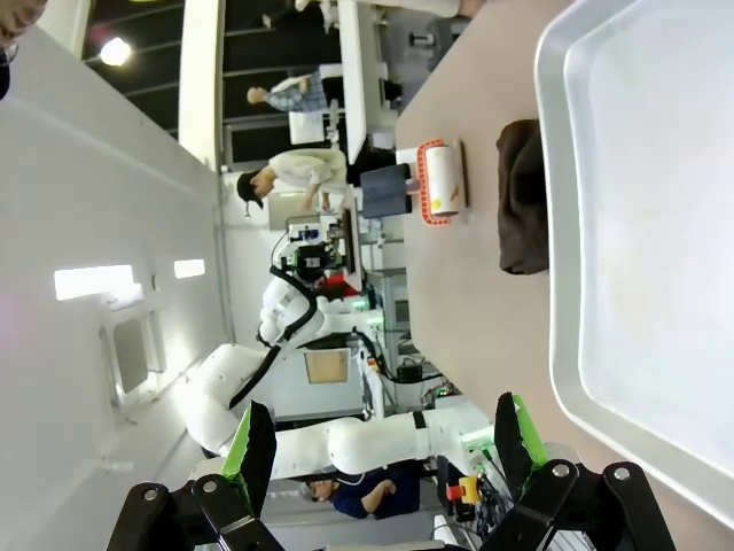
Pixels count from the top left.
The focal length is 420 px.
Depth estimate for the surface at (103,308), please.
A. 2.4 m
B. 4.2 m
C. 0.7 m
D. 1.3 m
A. 2.4 m
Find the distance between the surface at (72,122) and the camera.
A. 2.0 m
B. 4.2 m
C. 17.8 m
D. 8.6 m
A. 2.0 m
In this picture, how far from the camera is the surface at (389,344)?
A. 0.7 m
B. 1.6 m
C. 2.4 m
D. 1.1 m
C. 2.4 m
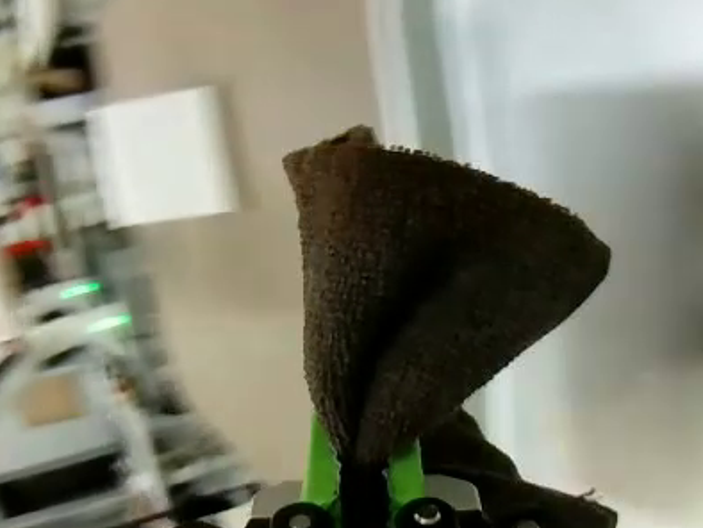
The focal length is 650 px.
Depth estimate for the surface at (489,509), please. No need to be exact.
0.1 m
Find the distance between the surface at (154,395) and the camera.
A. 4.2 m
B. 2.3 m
B. 2.3 m
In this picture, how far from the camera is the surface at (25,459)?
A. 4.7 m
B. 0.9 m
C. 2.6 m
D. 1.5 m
A. 4.7 m
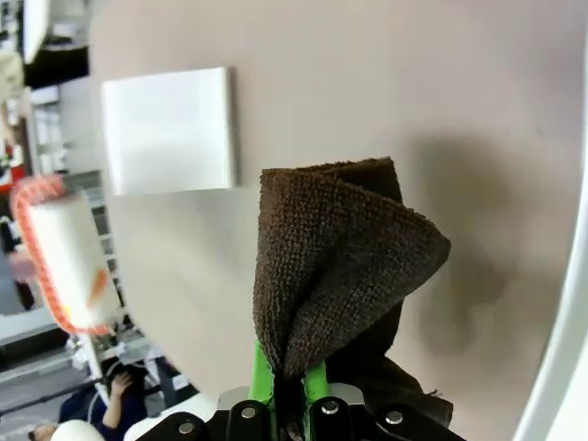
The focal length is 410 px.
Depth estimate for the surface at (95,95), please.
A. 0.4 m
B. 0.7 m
B. 0.7 m
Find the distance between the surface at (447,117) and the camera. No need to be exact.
0.2 m
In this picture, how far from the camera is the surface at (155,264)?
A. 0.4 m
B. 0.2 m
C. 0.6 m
C. 0.6 m
